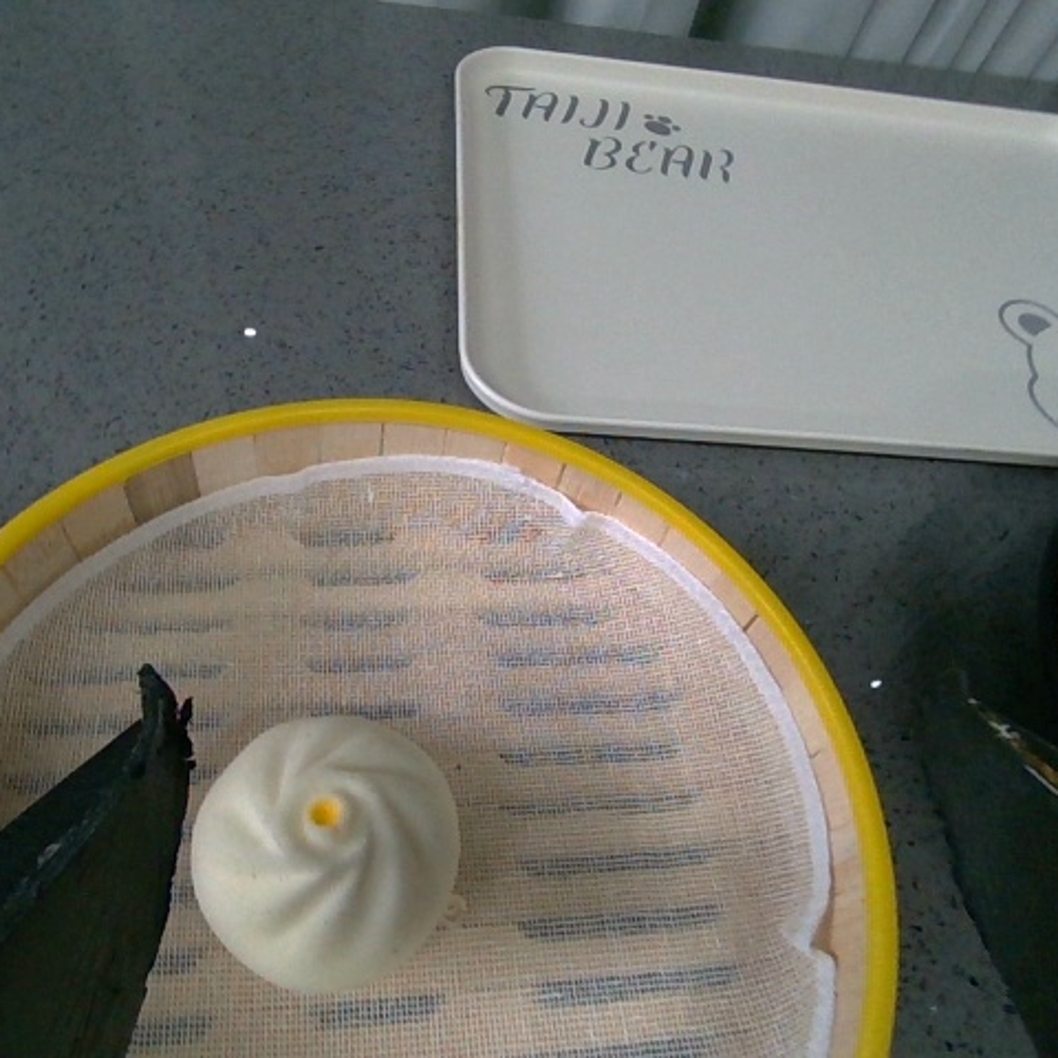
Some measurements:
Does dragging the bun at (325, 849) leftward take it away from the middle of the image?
yes
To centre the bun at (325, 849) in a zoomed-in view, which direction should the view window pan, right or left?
left
